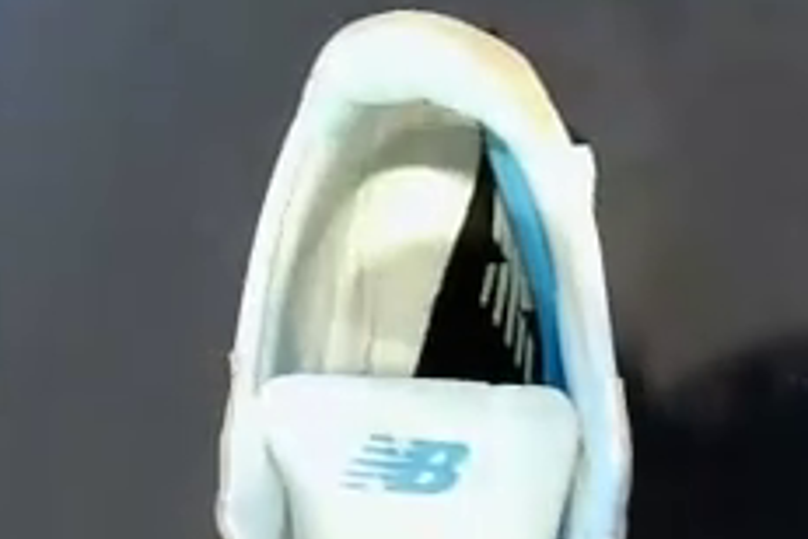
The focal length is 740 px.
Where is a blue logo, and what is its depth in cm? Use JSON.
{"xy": [400, 467], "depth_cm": 15.1}
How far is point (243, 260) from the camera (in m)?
0.267
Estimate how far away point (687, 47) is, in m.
0.262
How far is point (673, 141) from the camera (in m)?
0.258
